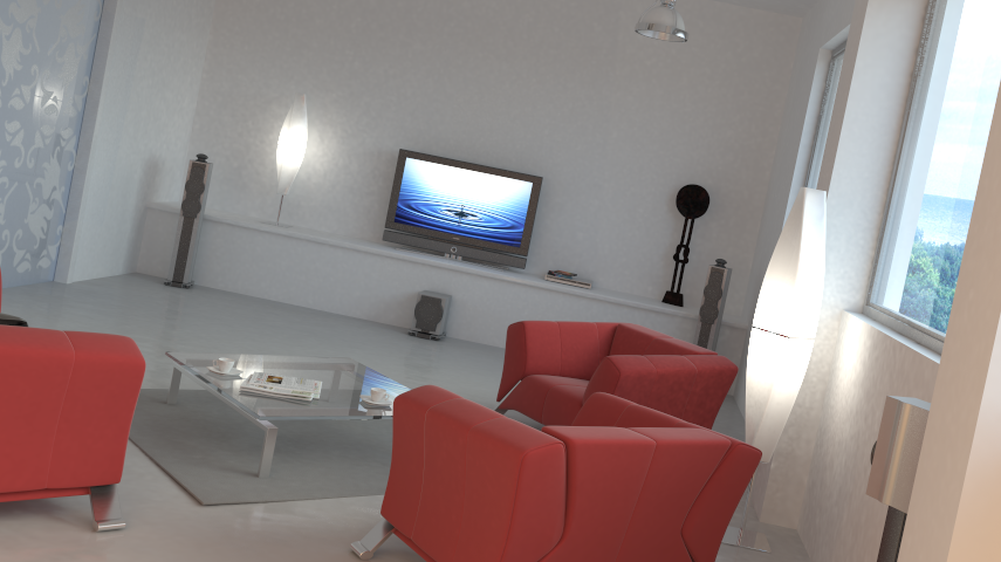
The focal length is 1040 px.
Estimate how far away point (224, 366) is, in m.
5.194
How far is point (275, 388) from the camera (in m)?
5.133
